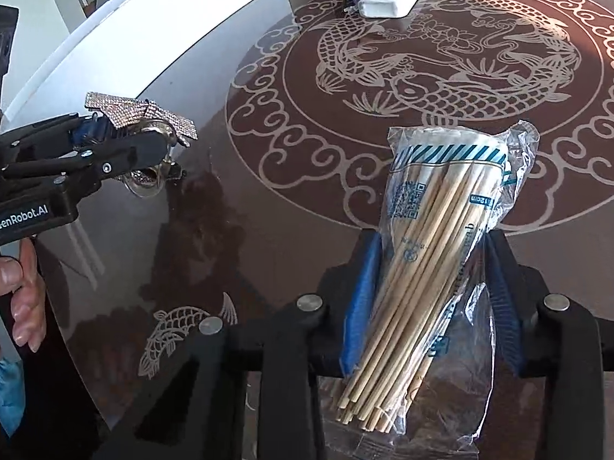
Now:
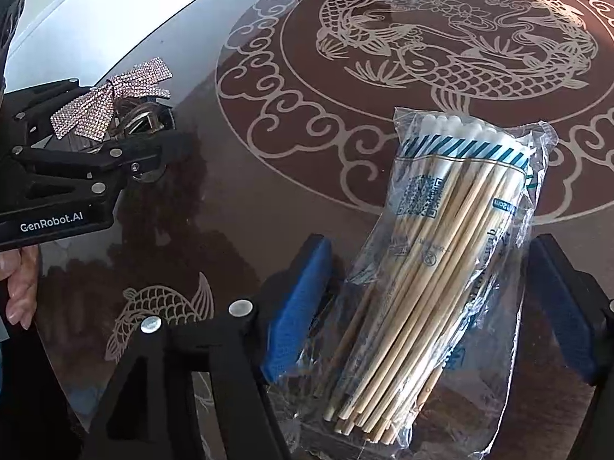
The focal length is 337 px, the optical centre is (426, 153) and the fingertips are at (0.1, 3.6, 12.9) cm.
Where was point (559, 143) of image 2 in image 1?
[542, 154]
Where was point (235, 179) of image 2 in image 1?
[251, 210]
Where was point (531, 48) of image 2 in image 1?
[516, 66]
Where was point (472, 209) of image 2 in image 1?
[451, 207]
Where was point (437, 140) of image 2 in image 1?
[419, 149]
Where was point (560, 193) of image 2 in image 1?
[543, 203]
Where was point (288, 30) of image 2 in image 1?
[289, 67]
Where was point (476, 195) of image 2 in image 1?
[454, 194]
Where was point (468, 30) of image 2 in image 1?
[456, 55]
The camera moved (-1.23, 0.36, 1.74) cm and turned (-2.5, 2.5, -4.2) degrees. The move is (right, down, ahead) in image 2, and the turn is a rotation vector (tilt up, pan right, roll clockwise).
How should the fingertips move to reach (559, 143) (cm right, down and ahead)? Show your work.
In image 1: (542, 154)
Lens distortion: too large to triangulate
Depth: about 16.4 cm
Right of the camera: about 6.9 cm
Down from the camera: about -0.5 cm
Offset = (right, down, depth) - fingertips = (6.9, -0.5, 16.4) - (0.1, 3.6, 12.9) = (6.8, -4.1, 3.5) cm
If I closed now, would that point be between the fingertips? no
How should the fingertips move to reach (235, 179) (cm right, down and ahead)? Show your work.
In image 1: (251, 210)
Lens distortion: too large to triangulate
Depth: about 15.2 cm
Right of the camera: about -9.7 cm
Down from the camera: about 1.3 cm
Offset = (right, down, depth) - fingertips = (-9.7, 1.3, 15.2) - (0.1, 3.6, 12.9) = (-9.8, -2.3, 2.3) cm
If I closed now, would that point be between the fingertips? no
